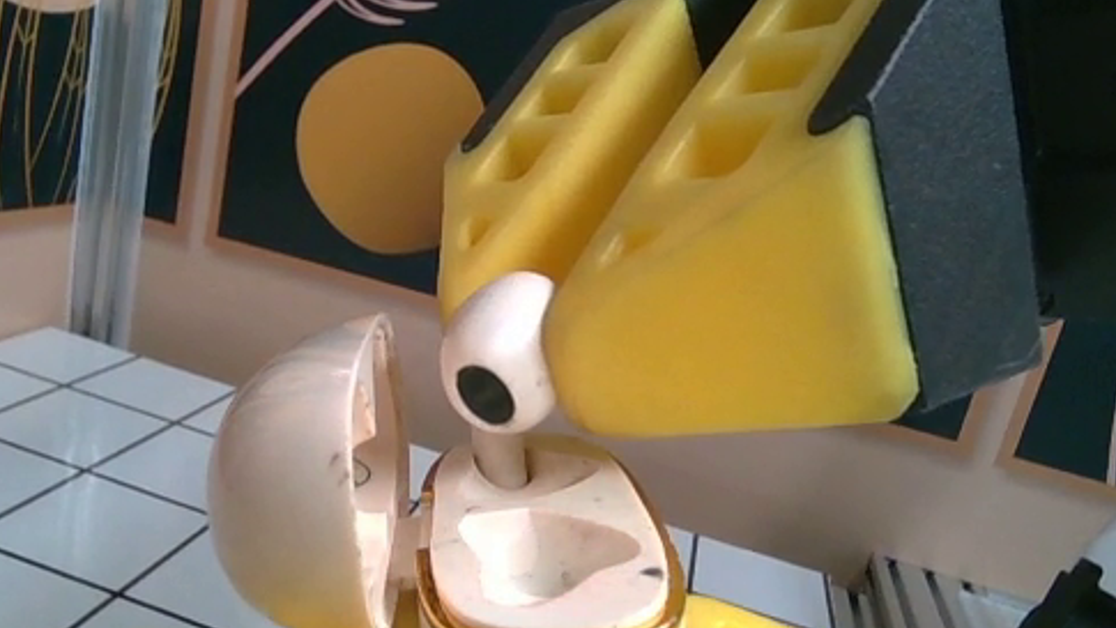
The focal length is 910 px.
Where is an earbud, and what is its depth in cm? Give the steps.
Position in the image: (493, 364)
Opposite edges: (497, 279), (500, 434)
Span in pixels = √((500 − 497)² + (434 − 279)²) = 155 px
Physical span ≈ 1.7 cm
Distance = focal length × physical span / span in pixels = 910 × 1.7 / 155 = 10.0 cm
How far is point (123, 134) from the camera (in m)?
0.812
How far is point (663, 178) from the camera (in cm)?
10.0
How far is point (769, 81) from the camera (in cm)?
10.4
